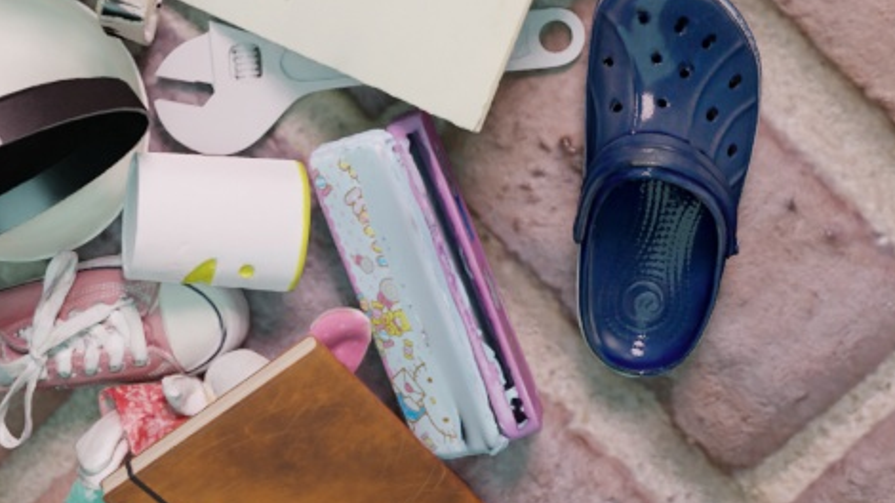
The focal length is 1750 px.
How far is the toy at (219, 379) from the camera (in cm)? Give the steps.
Edges: (75, 456), (369, 319)
Actual size ≈ 20.3 cm
Size in the image = √((369 − 75)² + (456 − 319)²) = 324 px
Depth = focal length × actual size ÷ size in the image = 1750 × 20.3 ÷ 324 = 109.6 cm
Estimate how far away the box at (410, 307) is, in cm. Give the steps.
Edges: (361, 132), (492, 454)
Actual size ≈ 21.4 cm
Size in the image = √((492 − 361)² + (454 − 132)²) = 348 px
Depth = focal length × actual size ÷ size in the image = 1750 × 21.4 ÷ 348 = 107.6 cm
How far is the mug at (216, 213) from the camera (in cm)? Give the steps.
Edges: (121, 221), (310, 221)
Actual size ≈ 11.8 cm
Size in the image = 310 − 121 = 189 px
Depth = focal length × actual size ÷ size in the image = 1750 × 11.8 ÷ 189 = 109.3 cm
